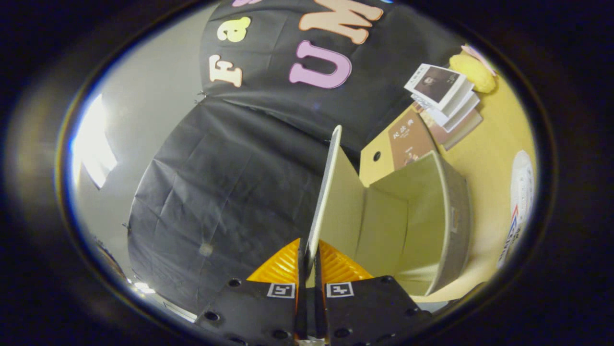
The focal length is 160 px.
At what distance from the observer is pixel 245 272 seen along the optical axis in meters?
0.593

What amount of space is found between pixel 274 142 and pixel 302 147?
0.605 feet

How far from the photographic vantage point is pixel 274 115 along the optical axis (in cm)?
100.5

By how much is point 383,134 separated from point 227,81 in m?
1.147

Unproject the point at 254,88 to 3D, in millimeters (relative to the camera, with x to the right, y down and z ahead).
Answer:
(-389, -708, 856)

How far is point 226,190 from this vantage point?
74.6 centimetres

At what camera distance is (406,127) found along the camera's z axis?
484 mm

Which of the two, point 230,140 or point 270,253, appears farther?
point 230,140

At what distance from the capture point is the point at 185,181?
678 mm

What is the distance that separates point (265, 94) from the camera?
0.889m

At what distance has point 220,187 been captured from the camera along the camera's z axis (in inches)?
29.17

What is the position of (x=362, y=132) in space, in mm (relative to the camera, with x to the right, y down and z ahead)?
(329, -346, 939)

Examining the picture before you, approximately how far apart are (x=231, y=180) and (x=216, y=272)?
1.890 feet

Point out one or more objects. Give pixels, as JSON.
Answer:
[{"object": "tabletop", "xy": [498, 143]}, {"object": "open box", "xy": [421, 225]}]

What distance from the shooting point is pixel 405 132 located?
483mm

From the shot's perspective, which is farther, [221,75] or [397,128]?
[221,75]

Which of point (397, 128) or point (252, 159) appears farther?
point (252, 159)

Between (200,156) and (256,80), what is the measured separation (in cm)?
66.1
